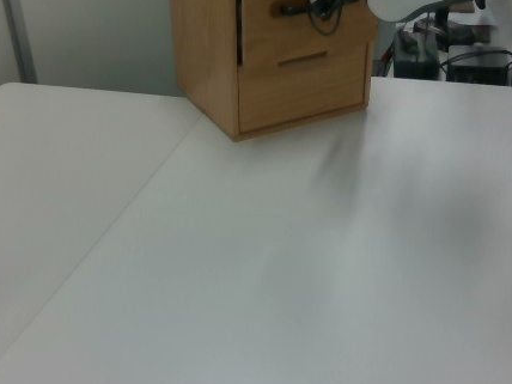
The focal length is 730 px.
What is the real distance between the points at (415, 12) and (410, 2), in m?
0.021
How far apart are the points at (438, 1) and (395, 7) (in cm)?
6.5
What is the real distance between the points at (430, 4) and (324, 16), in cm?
35.1
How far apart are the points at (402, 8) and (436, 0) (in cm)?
5.2
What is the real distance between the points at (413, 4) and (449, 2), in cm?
5.2
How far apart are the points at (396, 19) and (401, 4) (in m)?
0.034
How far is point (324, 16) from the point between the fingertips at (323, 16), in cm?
2.3
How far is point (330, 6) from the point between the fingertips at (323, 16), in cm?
7.1
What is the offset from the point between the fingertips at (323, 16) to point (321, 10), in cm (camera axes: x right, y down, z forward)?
-1.7, 1.4, -7.4
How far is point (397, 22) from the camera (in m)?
1.146
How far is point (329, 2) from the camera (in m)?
1.364
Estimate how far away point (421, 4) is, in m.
1.095
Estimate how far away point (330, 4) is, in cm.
136.2
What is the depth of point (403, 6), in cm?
110.8
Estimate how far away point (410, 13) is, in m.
1.118
